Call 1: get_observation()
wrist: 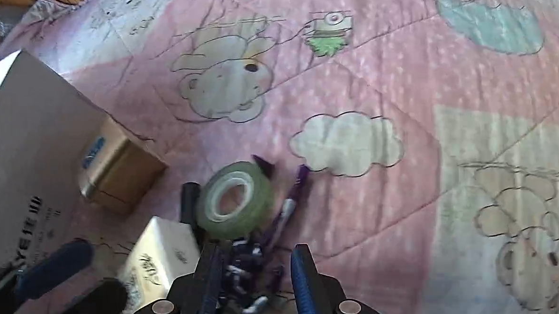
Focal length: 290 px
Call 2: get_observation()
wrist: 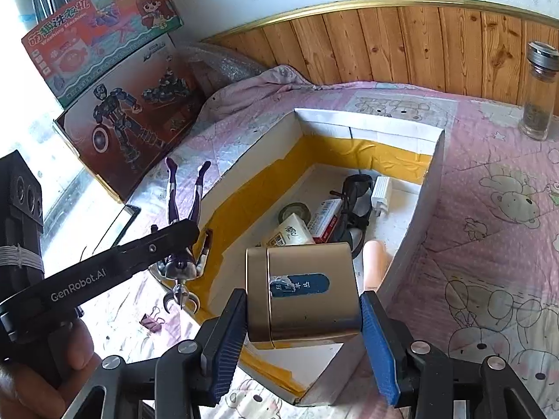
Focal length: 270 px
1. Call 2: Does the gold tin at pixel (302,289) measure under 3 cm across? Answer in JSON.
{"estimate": false}
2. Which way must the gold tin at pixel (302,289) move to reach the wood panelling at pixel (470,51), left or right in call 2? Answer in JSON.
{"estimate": "right"}
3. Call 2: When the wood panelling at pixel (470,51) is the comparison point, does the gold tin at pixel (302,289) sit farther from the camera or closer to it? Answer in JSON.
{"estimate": "closer"}
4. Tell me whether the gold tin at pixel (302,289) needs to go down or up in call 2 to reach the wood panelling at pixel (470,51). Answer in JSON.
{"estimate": "up"}
